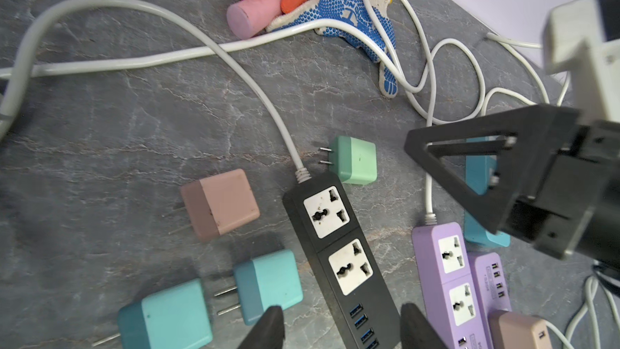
From the camera's view, the tan adapter is not on which side of the black power strip: right or left?
a: right
b: left
a
To line up the gripper with the tan adapter, which way, right or left, should the tan adapter be moved in the camera's view?
a: right
b: left
a
Is pulling the beige charger to the right in the photo a way to move it away from the black power strip?
a: no
b: yes
b
